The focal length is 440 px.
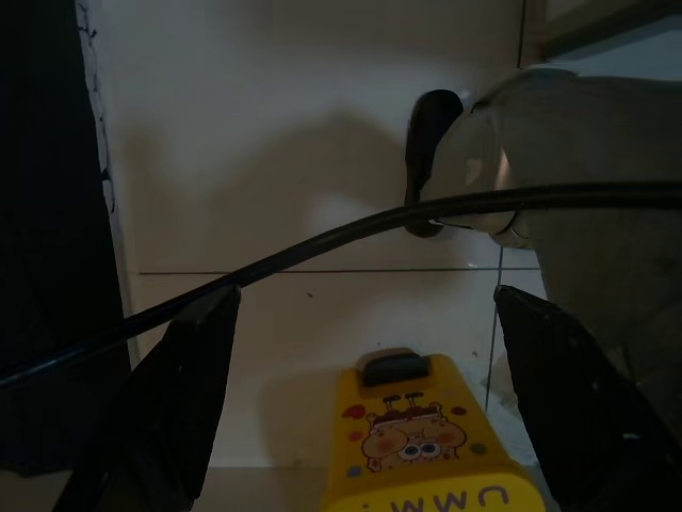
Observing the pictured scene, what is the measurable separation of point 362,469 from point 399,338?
233 millimetres

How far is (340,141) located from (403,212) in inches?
17.59

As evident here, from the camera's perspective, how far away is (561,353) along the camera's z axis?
80 millimetres

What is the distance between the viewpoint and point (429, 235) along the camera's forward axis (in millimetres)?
608

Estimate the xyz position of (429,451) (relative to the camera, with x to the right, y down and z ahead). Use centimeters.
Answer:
(9.4, 21.7, 45.1)

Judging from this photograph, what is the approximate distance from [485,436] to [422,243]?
26.6cm

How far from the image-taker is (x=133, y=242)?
1.968 ft

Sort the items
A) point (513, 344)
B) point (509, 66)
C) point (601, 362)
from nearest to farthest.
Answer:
point (601, 362) → point (513, 344) → point (509, 66)

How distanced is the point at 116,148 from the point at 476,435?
57.6 centimetres

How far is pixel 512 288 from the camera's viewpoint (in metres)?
0.108

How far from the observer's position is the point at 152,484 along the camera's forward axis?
0.222 ft

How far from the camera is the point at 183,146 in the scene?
1.884ft

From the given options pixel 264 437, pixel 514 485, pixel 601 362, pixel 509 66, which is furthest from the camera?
pixel 264 437

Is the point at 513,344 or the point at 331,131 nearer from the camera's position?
the point at 513,344

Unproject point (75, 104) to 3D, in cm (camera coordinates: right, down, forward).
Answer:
(-34.6, -18.8, 55.0)

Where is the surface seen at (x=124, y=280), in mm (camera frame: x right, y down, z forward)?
(-312, 45, 607)

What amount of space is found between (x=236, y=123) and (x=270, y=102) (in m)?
0.053

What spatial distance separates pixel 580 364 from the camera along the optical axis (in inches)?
2.96

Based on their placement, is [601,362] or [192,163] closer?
[601,362]

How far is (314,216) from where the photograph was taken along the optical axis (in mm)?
595

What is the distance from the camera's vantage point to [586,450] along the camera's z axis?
0.237ft

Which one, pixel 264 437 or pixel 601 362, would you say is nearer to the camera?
pixel 601 362
